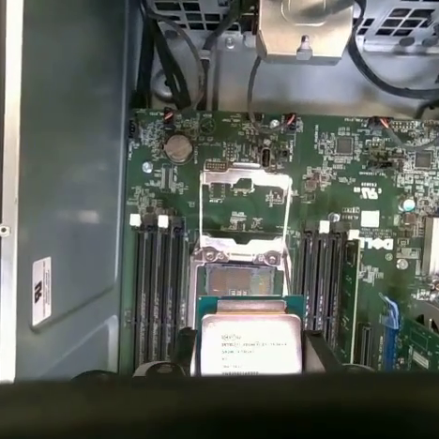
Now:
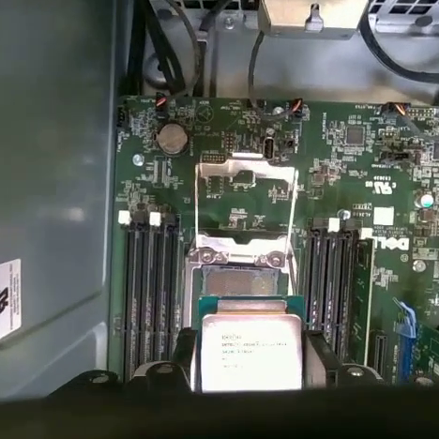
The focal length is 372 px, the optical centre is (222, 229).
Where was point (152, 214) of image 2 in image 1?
[160, 217]
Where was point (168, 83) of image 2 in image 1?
[174, 96]
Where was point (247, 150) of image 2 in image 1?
[246, 159]
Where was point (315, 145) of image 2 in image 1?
[308, 155]
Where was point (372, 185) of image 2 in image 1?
[360, 190]
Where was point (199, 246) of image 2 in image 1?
[202, 246]
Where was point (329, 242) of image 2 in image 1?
[321, 242]
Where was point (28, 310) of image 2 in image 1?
[57, 301]
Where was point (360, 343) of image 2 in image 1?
[348, 333]
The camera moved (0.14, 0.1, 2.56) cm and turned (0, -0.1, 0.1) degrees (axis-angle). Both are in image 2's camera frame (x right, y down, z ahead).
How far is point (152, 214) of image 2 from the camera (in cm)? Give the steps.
Same point in image 1: (160, 217)
Lens distortion: small
With the camera's turn undone = (160, 217) rotated by (0, 0.1, -0.1) degrees = (161, 217)
Parallax in x = 161 - 152 = 9 px, too small to triangulate
Depth ≈ 23.8 cm
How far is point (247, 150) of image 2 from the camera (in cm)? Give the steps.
Same point in image 1: (246, 159)
Lens distortion: small
With the camera's turn undone = (246, 159) rotated by (0, 0.1, -0.1) degrees = (247, 159)
Parallax in y = 159 - 150 = 9 px, too small to triangulate
Depth ≈ 25.1 cm
